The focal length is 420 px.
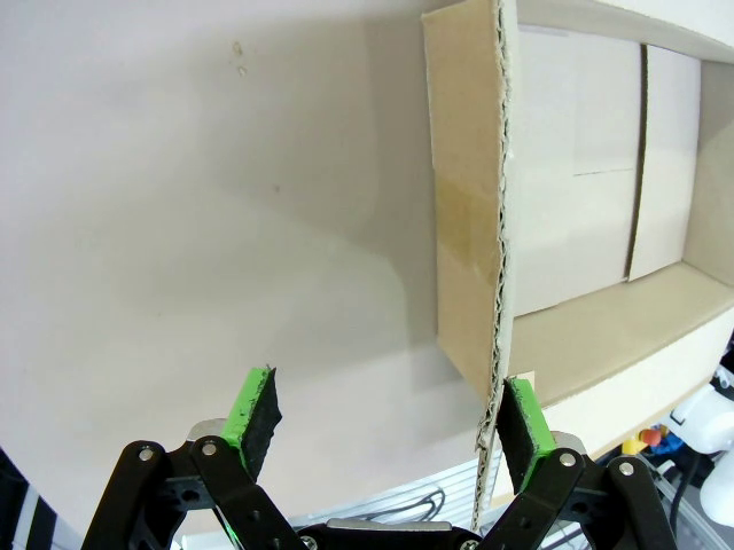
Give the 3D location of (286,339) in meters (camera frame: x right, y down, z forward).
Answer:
(-0.060, 0.044, 0.302)

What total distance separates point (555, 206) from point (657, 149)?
0.142 metres

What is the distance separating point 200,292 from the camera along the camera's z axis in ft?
0.883

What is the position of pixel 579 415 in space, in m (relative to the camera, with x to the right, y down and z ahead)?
(0.161, 0.102, 0.278)

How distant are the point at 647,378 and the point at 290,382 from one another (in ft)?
0.991

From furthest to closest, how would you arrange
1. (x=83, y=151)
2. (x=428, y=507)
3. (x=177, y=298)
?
(x=428, y=507)
(x=177, y=298)
(x=83, y=151)

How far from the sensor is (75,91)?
19.0cm

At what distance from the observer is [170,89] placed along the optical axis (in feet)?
0.691

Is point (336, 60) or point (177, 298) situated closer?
point (336, 60)

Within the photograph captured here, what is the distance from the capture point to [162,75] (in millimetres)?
205

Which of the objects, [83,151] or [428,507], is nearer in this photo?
[83,151]

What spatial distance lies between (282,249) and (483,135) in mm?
148

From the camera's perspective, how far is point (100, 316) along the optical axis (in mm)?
253

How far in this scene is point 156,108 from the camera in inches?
8.36

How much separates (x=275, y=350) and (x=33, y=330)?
193mm

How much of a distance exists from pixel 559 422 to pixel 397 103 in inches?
9.84

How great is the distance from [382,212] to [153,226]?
0.503 feet

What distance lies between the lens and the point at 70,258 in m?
0.231

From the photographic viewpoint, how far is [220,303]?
0.906ft

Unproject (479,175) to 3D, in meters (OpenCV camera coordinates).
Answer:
(0.058, -0.054, 0.205)

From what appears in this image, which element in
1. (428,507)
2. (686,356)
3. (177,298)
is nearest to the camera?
(177,298)

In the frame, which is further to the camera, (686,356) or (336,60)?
(686,356)

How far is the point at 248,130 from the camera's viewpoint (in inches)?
9.24
